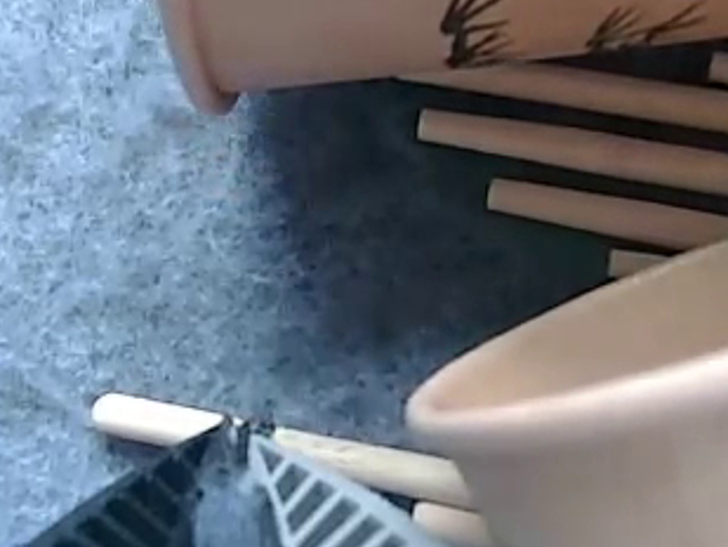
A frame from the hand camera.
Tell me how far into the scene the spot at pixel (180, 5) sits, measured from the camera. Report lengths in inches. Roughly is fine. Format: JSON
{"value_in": 4}

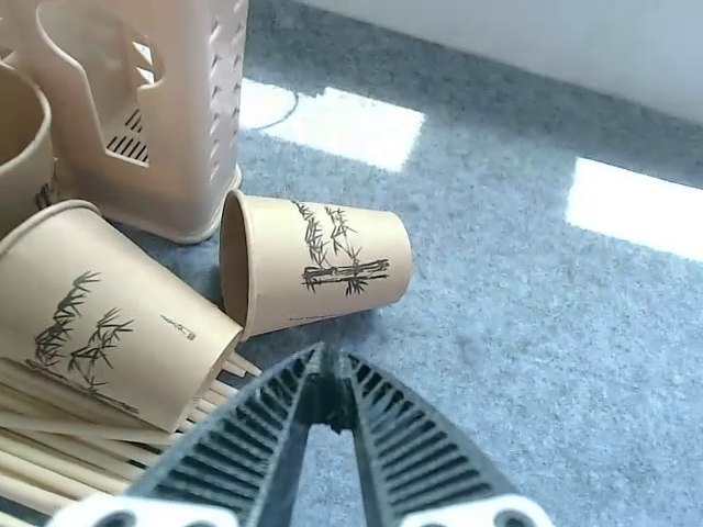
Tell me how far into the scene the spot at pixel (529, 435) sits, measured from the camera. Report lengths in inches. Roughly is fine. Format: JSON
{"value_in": 11}

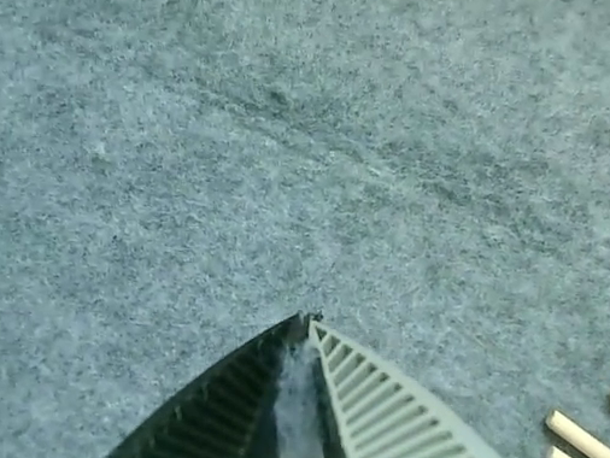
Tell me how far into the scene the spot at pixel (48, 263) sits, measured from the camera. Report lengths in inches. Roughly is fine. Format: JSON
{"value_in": 7}

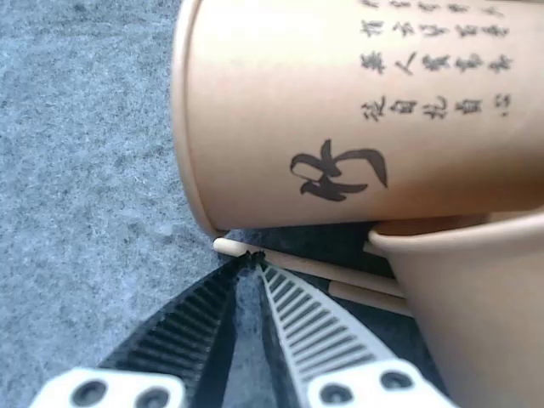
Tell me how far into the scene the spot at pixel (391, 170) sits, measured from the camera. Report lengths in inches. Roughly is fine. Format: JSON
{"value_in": 3}

